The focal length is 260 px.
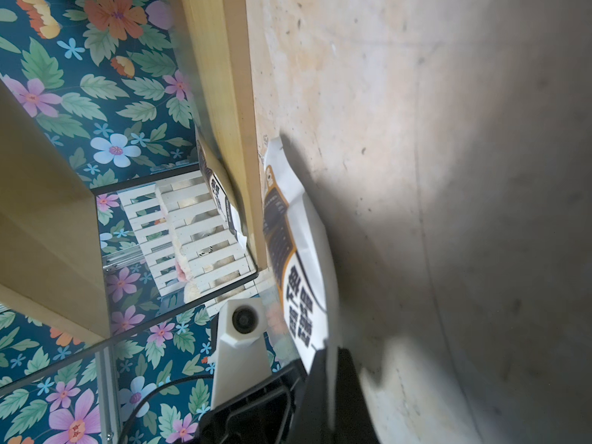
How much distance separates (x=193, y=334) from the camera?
0.796 meters

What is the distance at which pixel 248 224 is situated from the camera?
0.879 feet

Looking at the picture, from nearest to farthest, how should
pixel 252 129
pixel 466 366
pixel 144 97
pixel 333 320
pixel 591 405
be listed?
1. pixel 591 405
2. pixel 466 366
3. pixel 333 320
4. pixel 252 129
5. pixel 144 97

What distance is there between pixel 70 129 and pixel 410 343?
2.463ft

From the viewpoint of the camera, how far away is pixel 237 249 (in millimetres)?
442

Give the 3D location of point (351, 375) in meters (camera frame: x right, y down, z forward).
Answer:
(0.018, 0.045, 0.079)

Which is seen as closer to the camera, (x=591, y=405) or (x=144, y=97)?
(x=591, y=405)

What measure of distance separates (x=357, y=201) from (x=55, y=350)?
97.6 cm

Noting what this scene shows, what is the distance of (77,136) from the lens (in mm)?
607

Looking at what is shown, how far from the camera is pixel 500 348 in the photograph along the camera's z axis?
5.6 centimetres

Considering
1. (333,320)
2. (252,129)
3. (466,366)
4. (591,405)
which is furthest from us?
(252,129)

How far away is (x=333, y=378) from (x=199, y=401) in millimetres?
794

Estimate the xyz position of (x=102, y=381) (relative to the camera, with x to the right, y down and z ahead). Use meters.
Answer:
(-0.474, 0.369, 0.701)

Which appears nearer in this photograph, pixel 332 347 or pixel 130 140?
pixel 332 347

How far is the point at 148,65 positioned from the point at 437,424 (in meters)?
0.687

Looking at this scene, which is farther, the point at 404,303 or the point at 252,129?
the point at 252,129

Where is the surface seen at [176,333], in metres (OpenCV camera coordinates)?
(-0.342, 0.303, 0.792)

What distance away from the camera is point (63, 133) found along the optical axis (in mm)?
594

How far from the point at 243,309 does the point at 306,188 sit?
129 mm

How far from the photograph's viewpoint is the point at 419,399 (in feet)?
0.311

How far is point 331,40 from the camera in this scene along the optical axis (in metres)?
0.075

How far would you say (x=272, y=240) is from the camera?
125mm

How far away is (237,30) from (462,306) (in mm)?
143
